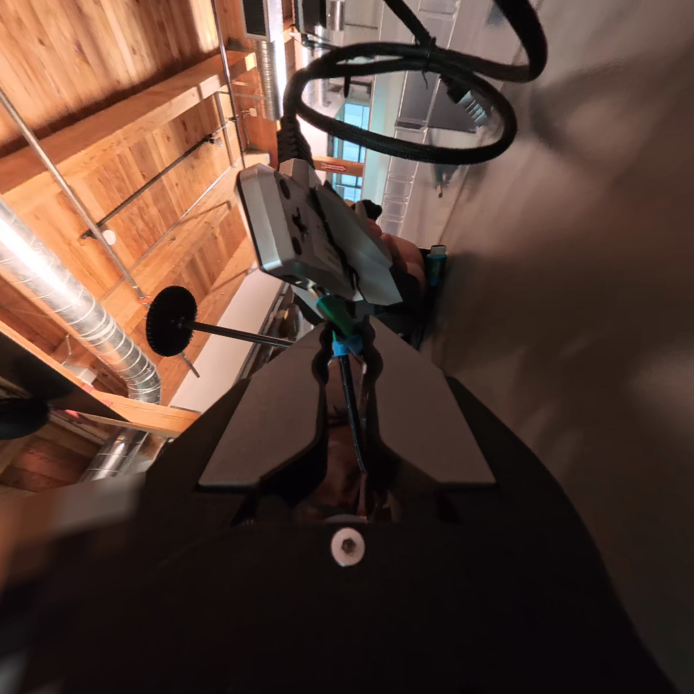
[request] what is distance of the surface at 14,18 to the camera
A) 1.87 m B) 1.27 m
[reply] A
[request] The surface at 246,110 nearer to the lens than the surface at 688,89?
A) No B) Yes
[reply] A
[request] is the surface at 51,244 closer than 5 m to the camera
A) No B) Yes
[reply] B
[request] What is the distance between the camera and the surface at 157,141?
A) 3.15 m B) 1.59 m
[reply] A
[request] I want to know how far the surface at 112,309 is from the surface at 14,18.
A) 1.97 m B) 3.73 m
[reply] A
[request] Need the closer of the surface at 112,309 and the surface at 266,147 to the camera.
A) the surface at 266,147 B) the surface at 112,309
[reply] B
